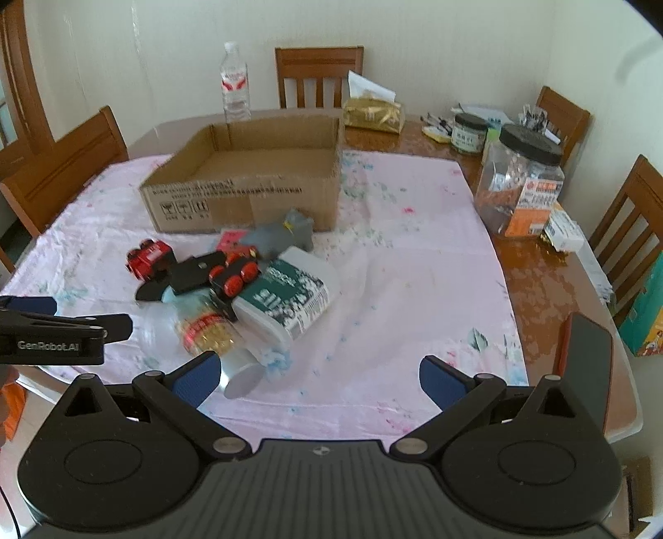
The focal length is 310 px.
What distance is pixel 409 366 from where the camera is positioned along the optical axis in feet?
0.834

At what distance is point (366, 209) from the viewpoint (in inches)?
16.00

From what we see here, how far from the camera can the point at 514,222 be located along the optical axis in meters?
0.341

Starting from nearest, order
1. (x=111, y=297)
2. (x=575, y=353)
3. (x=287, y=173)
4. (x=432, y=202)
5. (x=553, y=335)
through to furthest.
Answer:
(x=575, y=353) → (x=553, y=335) → (x=111, y=297) → (x=432, y=202) → (x=287, y=173)

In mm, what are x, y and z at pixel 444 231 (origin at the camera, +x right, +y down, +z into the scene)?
(160, -68, 373)

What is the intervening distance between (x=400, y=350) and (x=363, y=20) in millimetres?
1382

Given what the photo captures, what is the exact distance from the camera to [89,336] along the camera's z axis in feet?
0.390

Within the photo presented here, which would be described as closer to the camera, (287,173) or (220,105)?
(287,173)

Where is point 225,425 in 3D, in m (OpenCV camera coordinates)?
(-0.076, 0.112, 0.220)

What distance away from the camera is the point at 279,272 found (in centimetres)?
27.5

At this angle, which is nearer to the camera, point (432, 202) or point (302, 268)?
point (302, 268)

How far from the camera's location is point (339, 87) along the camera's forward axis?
1169 mm

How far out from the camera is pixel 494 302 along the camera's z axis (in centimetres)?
29.6

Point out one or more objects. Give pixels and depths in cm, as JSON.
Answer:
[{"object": "brown wooden table", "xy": [538, 265], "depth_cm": 33.6}]

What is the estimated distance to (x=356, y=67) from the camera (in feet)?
3.579

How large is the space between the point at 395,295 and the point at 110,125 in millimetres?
840

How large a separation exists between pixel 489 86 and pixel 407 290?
1.425 meters

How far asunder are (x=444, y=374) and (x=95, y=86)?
80.24 inches
